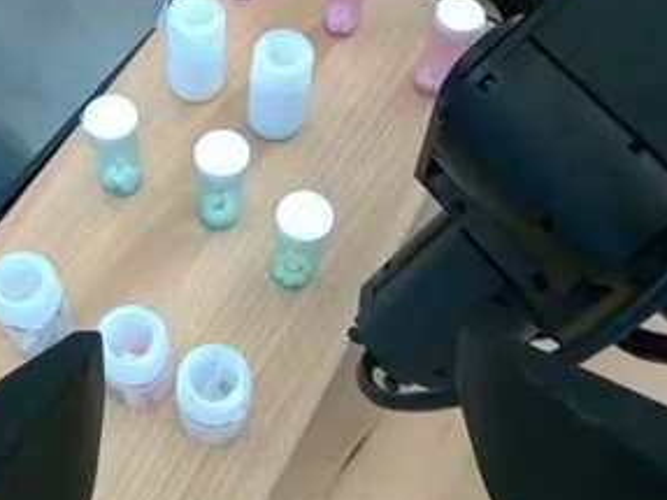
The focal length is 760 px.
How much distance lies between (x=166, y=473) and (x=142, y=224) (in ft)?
0.453

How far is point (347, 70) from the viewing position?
0.482 m

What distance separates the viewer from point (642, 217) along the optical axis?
18.1 centimetres

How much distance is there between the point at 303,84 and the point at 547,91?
0.245 meters

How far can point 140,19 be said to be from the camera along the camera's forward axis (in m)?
1.602

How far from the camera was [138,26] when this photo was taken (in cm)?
159.2

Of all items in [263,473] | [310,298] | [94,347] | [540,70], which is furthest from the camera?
[310,298]

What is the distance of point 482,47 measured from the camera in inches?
7.91

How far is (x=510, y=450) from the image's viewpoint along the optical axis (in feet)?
0.329

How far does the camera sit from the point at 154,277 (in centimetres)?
39.7

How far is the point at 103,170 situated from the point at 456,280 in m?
0.239

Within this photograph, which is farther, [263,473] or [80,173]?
[80,173]

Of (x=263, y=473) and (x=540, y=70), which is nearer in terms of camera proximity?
(x=540, y=70)

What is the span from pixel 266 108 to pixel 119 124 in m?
0.093

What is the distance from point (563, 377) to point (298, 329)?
309mm

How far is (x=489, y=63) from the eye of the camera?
0.192 metres

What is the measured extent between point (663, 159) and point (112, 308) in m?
0.288

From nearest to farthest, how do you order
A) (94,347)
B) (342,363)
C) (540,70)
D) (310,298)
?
(94,347), (540,70), (310,298), (342,363)

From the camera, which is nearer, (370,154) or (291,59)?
(291,59)

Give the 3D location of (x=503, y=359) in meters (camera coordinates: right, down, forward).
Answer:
(0.022, 0.014, 0.102)

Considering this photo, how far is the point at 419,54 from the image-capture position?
1.622ft

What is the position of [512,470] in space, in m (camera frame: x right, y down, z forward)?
(0.023, 0.029, 0.100)

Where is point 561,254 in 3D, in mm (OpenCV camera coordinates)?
(56, 1, 195)
